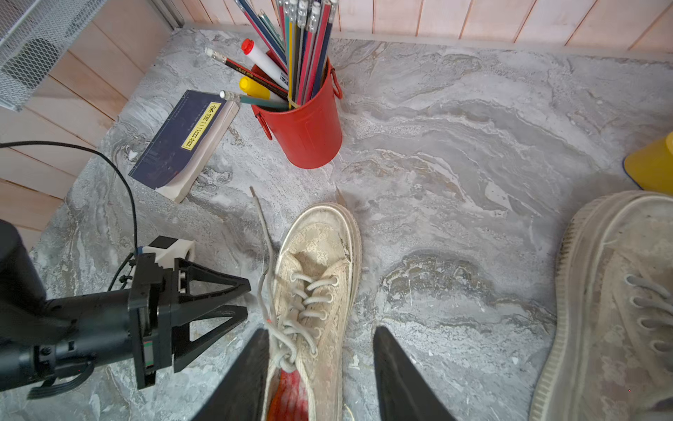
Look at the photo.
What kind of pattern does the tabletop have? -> Grey marble-like swirls
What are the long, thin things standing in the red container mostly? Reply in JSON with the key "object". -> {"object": "pencils"}
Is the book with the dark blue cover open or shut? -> Shut
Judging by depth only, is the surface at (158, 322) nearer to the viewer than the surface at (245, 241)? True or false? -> True.
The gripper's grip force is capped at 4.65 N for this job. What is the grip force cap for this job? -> 4.65 N
